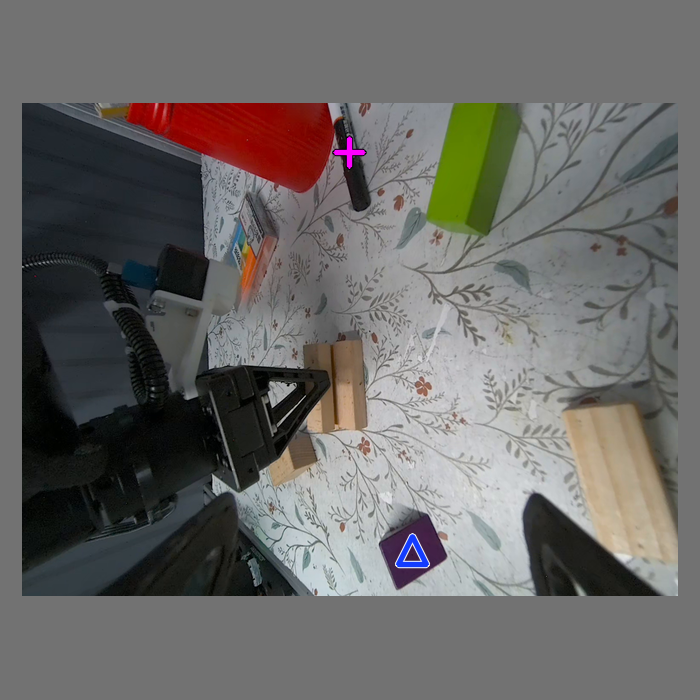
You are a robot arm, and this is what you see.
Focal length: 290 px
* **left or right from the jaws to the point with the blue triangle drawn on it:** Right
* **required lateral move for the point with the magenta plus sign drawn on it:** Left
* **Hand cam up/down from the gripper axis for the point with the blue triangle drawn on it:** Down
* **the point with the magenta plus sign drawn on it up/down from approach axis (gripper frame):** Up 11.5 cm
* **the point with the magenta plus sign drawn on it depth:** 25.4 cm
